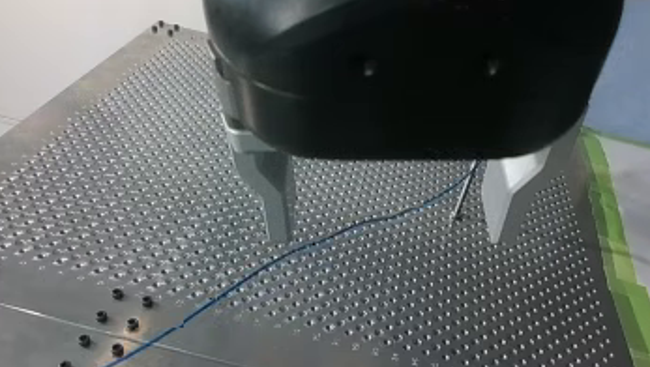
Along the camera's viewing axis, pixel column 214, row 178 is 74 cm out.
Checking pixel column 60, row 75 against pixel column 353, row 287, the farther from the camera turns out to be pixel column 60, row 75.
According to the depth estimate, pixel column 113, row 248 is 61 cm from the camera.
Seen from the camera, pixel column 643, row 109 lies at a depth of 120 cm.
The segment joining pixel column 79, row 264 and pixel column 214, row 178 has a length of 21 cm.
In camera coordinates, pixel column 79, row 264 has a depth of 59 cm.
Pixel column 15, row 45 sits 177 cm from the camera.
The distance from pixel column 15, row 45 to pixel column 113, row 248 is 144 cm.
